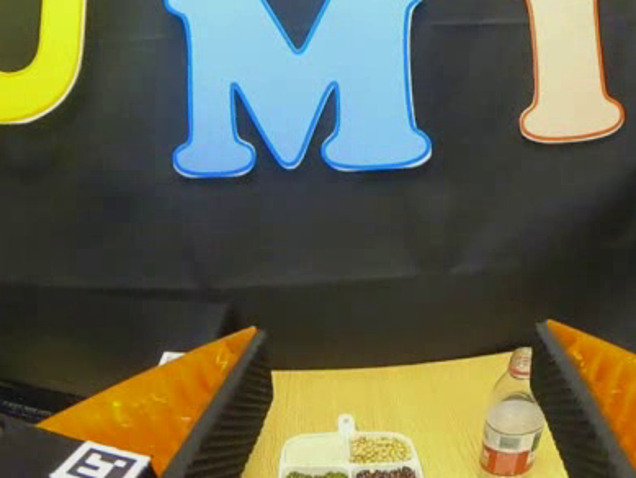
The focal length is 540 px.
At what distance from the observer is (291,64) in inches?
24.70

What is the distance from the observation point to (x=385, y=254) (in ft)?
2.383

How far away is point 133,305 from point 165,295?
0.058m

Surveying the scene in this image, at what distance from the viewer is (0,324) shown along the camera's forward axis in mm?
737

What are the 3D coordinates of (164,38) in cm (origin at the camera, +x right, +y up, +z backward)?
(-20.8, 28.0, -61.3)

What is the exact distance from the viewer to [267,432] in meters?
0.644

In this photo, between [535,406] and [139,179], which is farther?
[139,179]

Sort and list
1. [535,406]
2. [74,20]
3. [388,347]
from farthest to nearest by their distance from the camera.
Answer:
1. [388,347]
2. [74,20]
3. [535,406]

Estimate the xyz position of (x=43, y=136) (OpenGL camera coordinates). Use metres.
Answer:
(-0.388, 0.135, -0.650)

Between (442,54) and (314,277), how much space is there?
1.269 ft

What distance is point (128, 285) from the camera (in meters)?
0.734

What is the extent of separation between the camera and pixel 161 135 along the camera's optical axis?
2.162 feet

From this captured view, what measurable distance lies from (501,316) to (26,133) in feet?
2.478

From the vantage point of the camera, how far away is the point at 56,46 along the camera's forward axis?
59.9cm

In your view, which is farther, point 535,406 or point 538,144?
point 538,144

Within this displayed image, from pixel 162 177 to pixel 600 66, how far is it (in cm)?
64.6

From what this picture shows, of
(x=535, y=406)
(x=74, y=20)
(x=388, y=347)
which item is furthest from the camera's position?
(x=388, y=347)

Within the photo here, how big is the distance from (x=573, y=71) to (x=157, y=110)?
577 millimetres

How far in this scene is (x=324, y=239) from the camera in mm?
717

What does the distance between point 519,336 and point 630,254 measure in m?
0.235

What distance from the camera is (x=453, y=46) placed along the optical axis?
62.6 cm

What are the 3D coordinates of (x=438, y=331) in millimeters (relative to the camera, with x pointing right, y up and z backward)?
(176, -165, -774)
